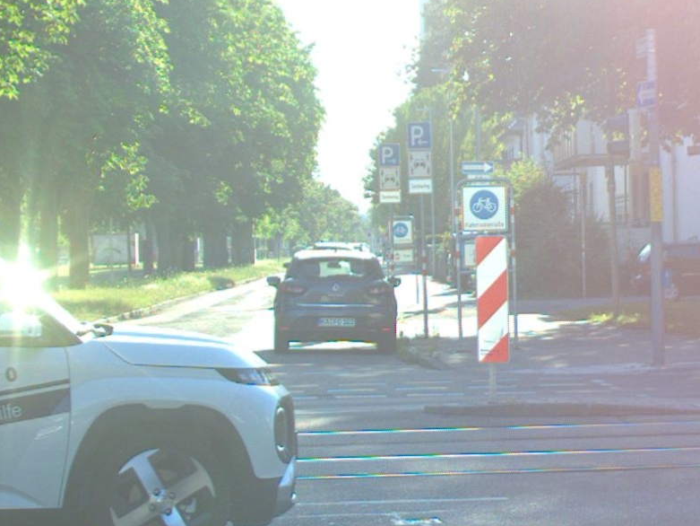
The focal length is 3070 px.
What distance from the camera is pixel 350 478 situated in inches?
705

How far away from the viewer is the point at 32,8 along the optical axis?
55.0m

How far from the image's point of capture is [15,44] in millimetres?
55301

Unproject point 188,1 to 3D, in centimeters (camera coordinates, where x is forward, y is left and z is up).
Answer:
(8033, 420, 675)

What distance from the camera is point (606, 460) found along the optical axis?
18.8m

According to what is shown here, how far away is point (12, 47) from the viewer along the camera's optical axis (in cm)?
5551

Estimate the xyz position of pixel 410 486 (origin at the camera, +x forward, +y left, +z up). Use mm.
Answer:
(17142, -335, -1236)

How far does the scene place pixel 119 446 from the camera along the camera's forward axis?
13.6 meters

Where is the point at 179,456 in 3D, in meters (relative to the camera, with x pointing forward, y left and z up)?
(13.73, 0.76, -0.86)

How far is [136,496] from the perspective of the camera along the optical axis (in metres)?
13.6

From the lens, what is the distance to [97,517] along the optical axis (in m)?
13.6

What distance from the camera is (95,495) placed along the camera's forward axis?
44.6 ft
